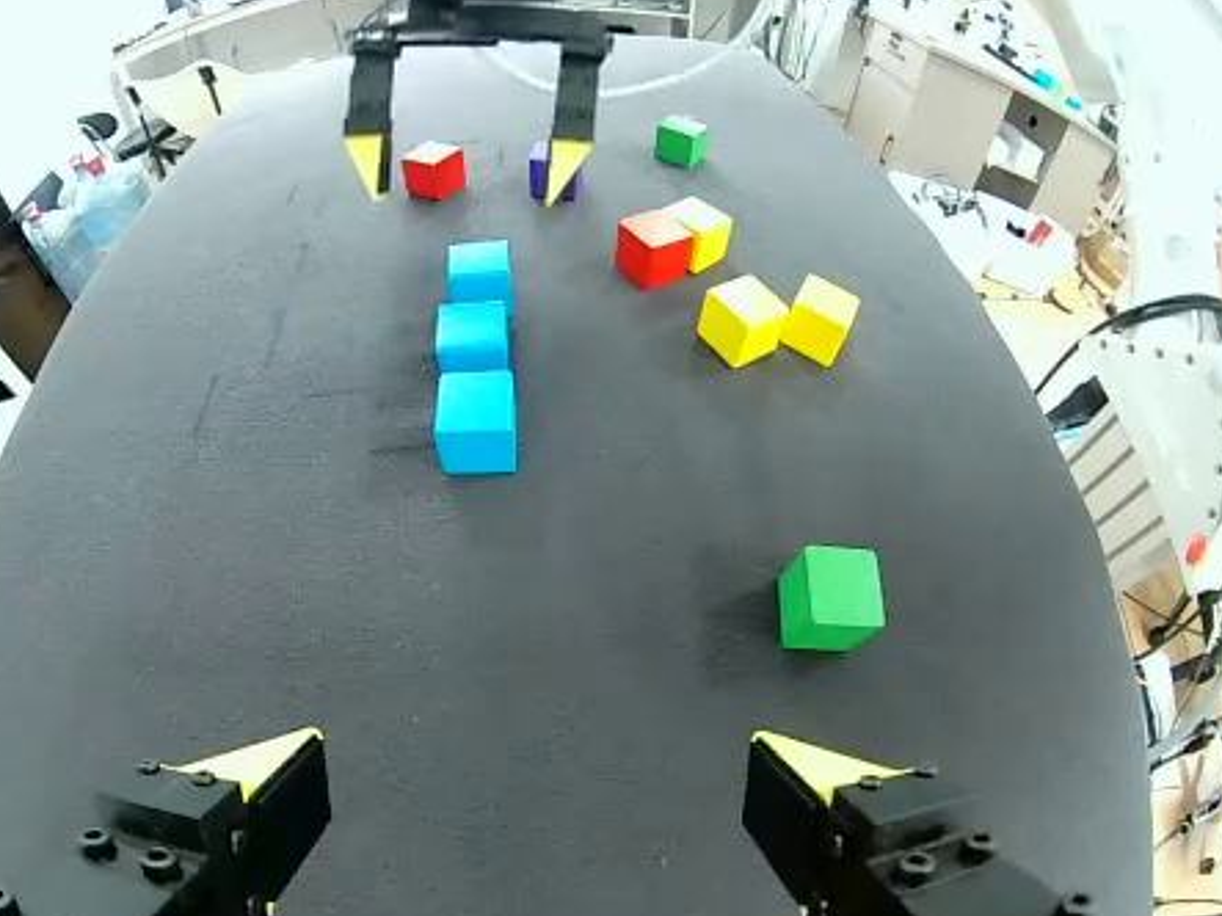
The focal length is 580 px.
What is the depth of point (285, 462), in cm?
24.8
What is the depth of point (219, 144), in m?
0.44
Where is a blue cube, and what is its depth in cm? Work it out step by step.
Location: (473, 404)
Edges: (475, 373), (475, 473)
Size in the image = 473 - 373 = 100 px
Actual size ≈ 4.0 cm
Distance = focal length · actual size / size in the image = 580 · 4.0 / 100 = 23.2 cm
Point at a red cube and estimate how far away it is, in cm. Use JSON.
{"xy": [652, 241], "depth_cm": 27.3}
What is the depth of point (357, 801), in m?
0.18
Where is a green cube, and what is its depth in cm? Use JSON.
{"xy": [828, 591], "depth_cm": 18.4}
